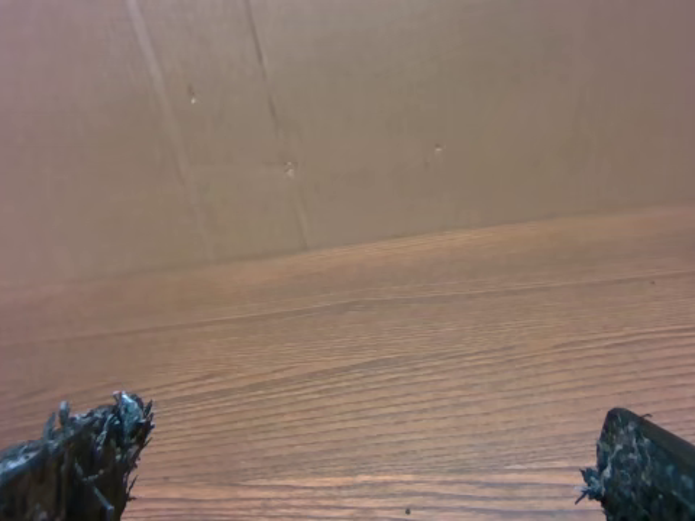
Q: Need depth of the brown cardboard wall at (348, 116) from the camera. [mm] No need to be exact.
A: roughly 574 mm
Q: What's the distance from my viewpoint to the spot at pixel (278, 403)? [mm] No need to be exact.
A: roughly 384 mm
Q: Find the distance between the spot at pixel (558, 196) and the camera. [mm] No need to be exact.
A: roughly 577 mm
